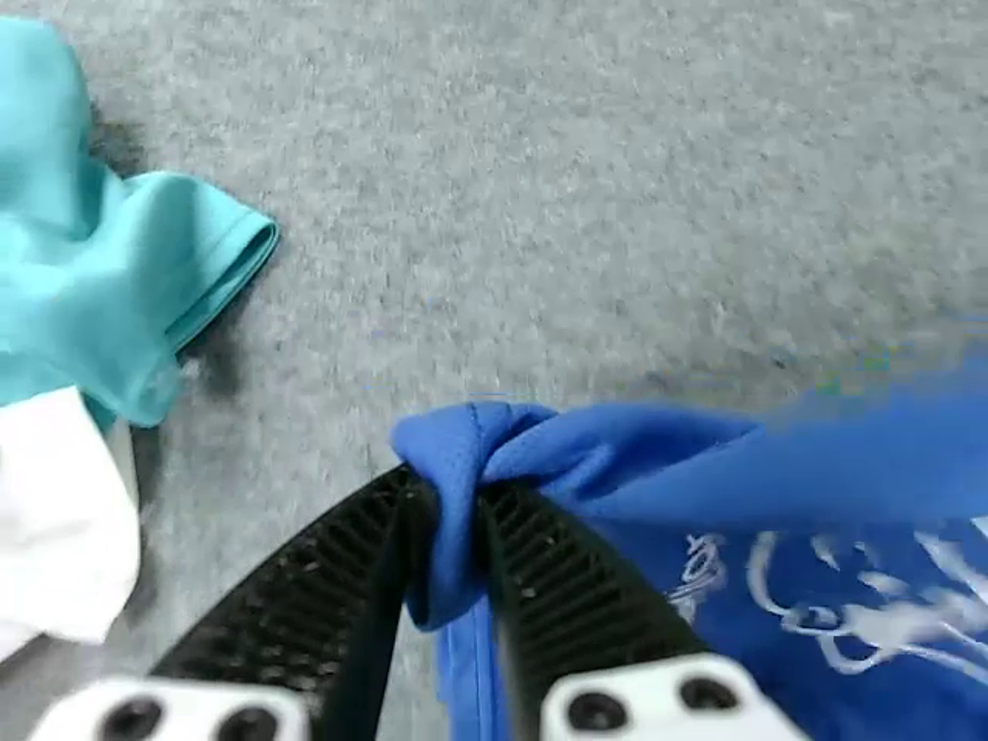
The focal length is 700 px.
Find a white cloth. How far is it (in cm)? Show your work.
Location: (54, 527)
Endpoints: (70, 389), (70, 638)
Span in the image = 638 - 389 = 249 px
True span ~ 8.7 cm
Distance from the camera = focal length * true span / span in the image = 700 * 8.7 / 249 = 24.5 cm
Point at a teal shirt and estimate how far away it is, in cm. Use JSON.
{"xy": [108, 263], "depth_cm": 24.0}
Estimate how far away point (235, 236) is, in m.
0.287
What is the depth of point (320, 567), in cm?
10.0
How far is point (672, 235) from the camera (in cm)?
30.0
